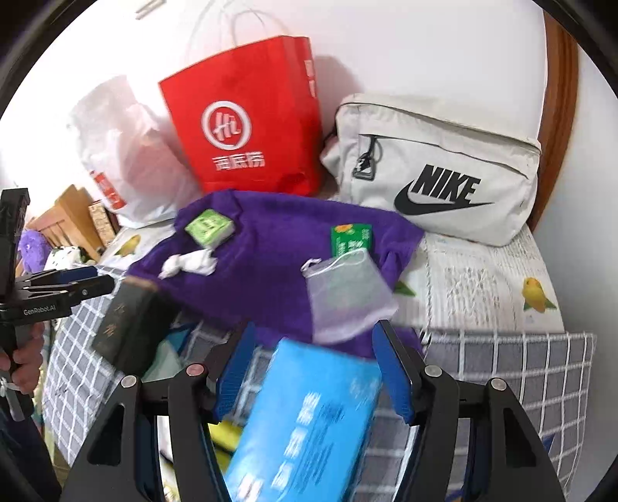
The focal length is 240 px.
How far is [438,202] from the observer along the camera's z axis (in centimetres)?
27.7

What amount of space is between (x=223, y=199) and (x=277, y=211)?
107 millimetres

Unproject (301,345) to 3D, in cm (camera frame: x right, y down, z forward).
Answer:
(-1.0, 6.7, 18.5)

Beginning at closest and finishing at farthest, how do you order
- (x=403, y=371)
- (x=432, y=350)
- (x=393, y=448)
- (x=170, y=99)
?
(x=403, y=371) → (x=393, y=448) → (x=432, y=350) → (x=170, y=99)

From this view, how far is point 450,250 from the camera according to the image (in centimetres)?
29.6

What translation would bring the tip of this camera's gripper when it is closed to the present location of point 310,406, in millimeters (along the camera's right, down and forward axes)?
(-3, 67, 19)

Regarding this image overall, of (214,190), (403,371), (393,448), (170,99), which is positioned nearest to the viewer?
(403,371)

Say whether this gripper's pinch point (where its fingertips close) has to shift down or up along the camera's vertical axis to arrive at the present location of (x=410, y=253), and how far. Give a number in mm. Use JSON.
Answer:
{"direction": "up", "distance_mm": 46}

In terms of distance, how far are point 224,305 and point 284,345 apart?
0.13 meters

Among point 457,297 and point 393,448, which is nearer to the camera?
point 393,448

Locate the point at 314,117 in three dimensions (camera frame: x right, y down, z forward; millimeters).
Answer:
(1, -231, 330)

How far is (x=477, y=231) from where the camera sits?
0.922 ft

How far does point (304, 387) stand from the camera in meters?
0.16

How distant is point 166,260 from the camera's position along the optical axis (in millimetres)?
316

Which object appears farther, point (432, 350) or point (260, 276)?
point (260, 276)

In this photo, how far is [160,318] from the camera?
250mm

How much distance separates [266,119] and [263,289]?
0.23 metres

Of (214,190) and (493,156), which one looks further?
(214,190)

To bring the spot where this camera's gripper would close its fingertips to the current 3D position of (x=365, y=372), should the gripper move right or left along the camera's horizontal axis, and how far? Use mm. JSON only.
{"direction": "right", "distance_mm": 37}

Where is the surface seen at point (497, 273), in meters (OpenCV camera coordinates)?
(0.256, 0.015, 0.260)

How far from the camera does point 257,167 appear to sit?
35.0cm

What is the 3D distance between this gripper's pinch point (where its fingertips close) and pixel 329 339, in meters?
0.10

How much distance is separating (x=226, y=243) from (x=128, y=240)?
0.29 m

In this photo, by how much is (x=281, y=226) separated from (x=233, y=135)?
16.3cm

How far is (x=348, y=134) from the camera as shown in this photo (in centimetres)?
30.4

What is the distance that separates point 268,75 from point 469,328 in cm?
39.2

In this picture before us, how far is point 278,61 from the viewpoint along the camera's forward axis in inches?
8.49
